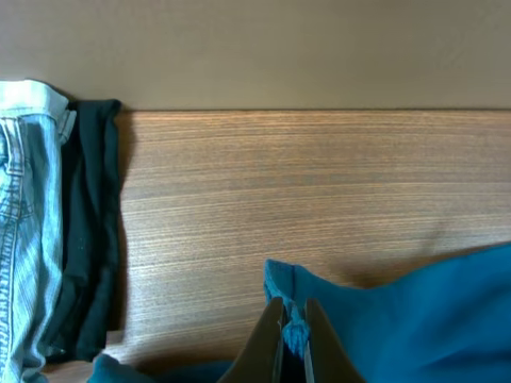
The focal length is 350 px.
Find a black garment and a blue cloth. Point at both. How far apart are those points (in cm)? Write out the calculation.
Black garment: pixel (78, 325), depth ≈ 31.0 cm
Blue cloth: pixel (14, 117), depth ≈ 31.6 cm
Difference in the image plane ≈ 20.0 cm
Depth difference = 31.6 − 31.0 = 0.6 cm
Straight-line distance = √(difference in the image plane² + depth difference²) = √(20.0² + 0.6²) = 20.0 cm
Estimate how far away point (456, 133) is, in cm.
44.5
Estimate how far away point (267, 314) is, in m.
0.082
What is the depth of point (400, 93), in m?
0.399
